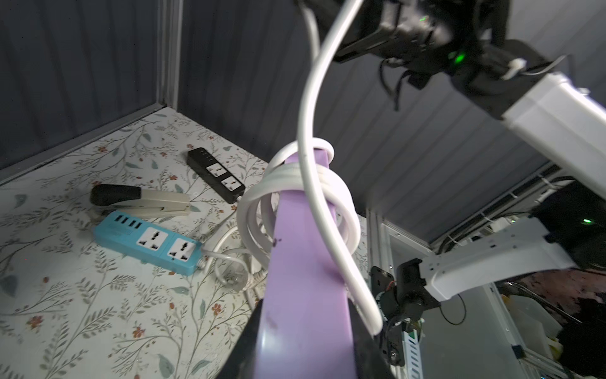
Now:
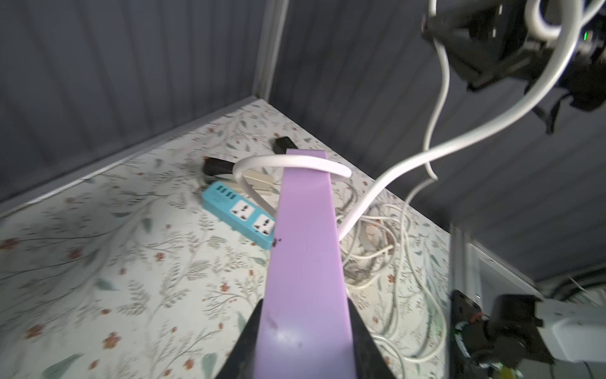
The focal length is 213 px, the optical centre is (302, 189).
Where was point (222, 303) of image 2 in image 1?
[137, 351]
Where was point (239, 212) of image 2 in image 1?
[147, 242]
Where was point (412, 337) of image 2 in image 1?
hidden
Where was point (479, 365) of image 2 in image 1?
[395, 324]
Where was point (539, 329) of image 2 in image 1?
[425, 287]
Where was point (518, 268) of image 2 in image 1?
[417, 236]
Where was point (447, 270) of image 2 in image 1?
[366, 250]
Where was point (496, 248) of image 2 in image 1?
[401, 223]
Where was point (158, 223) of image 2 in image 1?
[29, 279]
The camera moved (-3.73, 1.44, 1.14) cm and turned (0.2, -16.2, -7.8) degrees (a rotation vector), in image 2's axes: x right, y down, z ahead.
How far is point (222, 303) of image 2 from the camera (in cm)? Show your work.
In image 1: (137, 351)
Lens distortion: small, but non-square pixels can throw off triangulation
Estimated depth: about 33.1 cm
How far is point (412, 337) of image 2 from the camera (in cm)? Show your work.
In image 1: hidden, so can't triangulate
Estimated depth: about 40.2 cm
